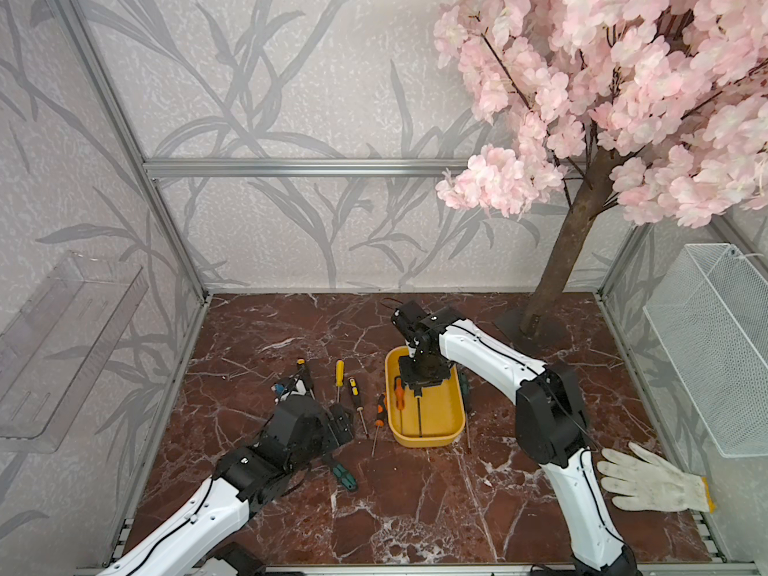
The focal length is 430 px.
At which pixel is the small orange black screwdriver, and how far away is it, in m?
(381, 401), 0.982 m
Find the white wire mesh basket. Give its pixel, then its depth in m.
(749, 366), 0.643 m
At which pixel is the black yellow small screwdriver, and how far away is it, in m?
(355, 389), 1.002 m
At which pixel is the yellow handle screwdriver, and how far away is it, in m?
(340, 368), 1.045 m
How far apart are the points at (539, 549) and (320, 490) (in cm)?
43.6
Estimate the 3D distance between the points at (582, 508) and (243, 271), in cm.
100.8
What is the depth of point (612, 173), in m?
0.681
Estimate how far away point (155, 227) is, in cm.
104.8
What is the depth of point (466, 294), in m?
1.231
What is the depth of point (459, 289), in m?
1.263
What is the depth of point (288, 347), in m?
1.112
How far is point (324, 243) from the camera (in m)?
1.149
